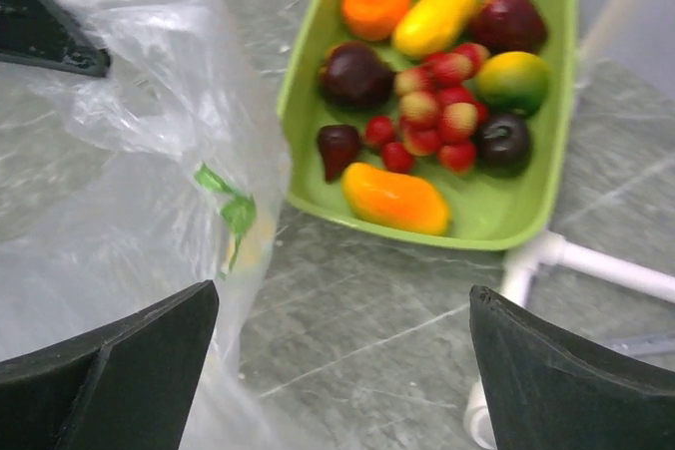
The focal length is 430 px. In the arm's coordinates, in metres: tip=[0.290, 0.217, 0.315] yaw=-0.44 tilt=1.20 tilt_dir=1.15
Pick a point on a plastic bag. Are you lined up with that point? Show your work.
Plastic bag: at (141, 214)
Going straight down, the gripper lands at: (366, 352)
Error right in the picture ≈ -0.253 m
Error up in the picture ≈ 0.150 m
Picture right, in the arm's axes = (cos(yaw), sin(yaw)) = (cos(-0.44), sin(-0.44)) = (0.905, -0.426)
Picture up, in the arm's axes = (-sin(yaw), cos(yaw)) = (0.426, 0.905)
Move = error right · picture right + error up · picture up = -0.253 · (0.905, -0.426) + 0.150 · (0.426, 0.905) = (-0.165, 0.244) m
Target = tip + move = (0.290, 0.217) + (-0.165, 0.244) = (0.125, 0.461) m
Length of the move = √((-0.165)² + 0.244²) = 0.295 m
Lined up (within 0.02 m)? 0.295 ≥ 0.02, so no
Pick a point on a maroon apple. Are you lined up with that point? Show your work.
Maroon apple: at (508, 29)
Going straight down, the gripper lands at: (366, 352)
Error right in the picture ≈ 0.161 m
Error up in the picture ≈ 0.340 m
Picture right, in the arm's axes = (cos(yaw), sin(yaw)) = (cos(-0.44), sin(-0.44)) = (0.905, -0.426)
Picture up, in the arm's axes = (-sin(yaw), cos(yaw)) = (0.426, 0.905)
Move = error right · picture right + error up · picture up = 0.161 · (0.905, -0.426) + 0.340 · (0.426, 0.905) = (0.291, 0.239) m
Target = tip + move = (0.290, 0.217) + (0.291, 0.239) = (0.581, 0.456) m
Length of the move = √(0.291² + 0.239²) = 0.377 m
Lined up (within 0.02 m)? 0.377 ≥ 0.02, so no
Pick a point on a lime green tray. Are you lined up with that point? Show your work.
Lime green tray: at (502, 209)
Going straight down, the gripper lands at: (366, 352)
Error right in the picture ≈ 0.149 m
Error up in the picture ≈ 0.150 m
Picture right, in the arm's axes = (cos(yaw), sin(yaw)) = (cos(-0.44), sin(-0.44)) = (0.905, -0.426)
Picture up, in the arm's axes = (-sin(yaw), cos(yaw)) = (0.426, 0.905)
Move = error right · picture right + error up · picture up = 0.149 · (0.905, -0.426) + 0.150 · (0.426, 0.905) = (0.199, 0.072) m
Target = tip + move = (0.290, 0.217) + (0.199, 0.072) = (0.489, 0.289) m
Length of the move = √(0.199² + 0.072²) = 0.212 m
Lined up (within 0.02 m)? 0.212 ≥ 0.02, so no
